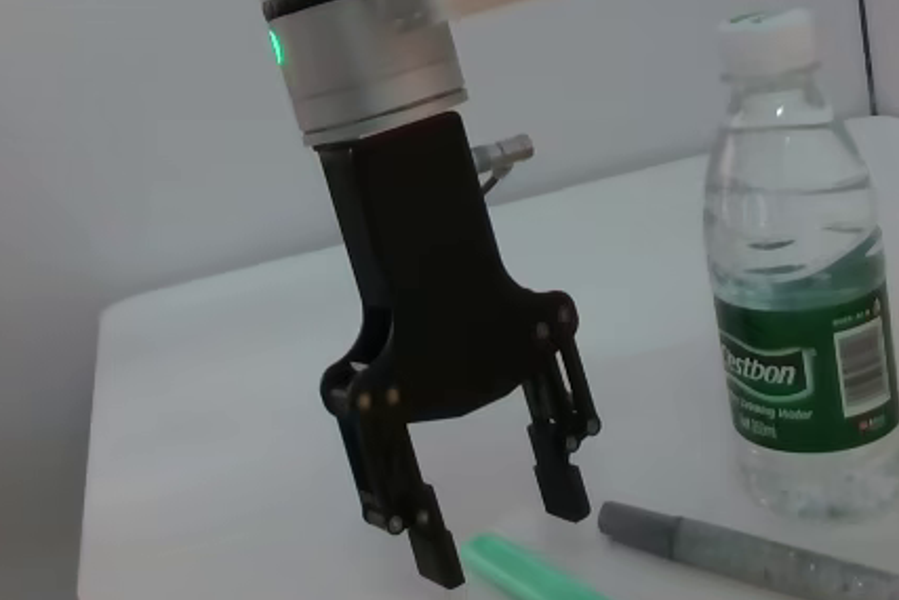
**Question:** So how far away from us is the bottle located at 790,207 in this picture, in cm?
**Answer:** approx. 43.6 cm

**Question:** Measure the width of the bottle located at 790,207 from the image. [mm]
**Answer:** approx. 60 mm

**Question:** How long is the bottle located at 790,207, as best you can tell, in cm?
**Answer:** approx. 18.0 cm

